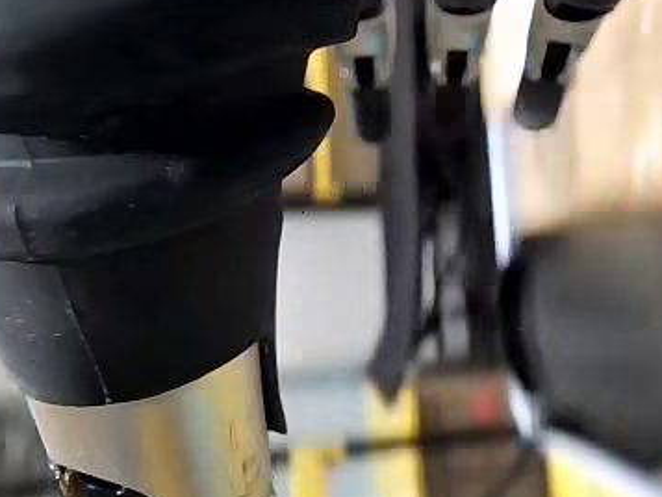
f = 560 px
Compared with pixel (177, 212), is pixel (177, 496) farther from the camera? yes
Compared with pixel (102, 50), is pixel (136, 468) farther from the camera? yes
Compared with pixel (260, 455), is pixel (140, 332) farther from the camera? no
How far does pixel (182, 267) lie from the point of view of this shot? The camera sees pixel (182, 267) at a depth of 2.6 inches.
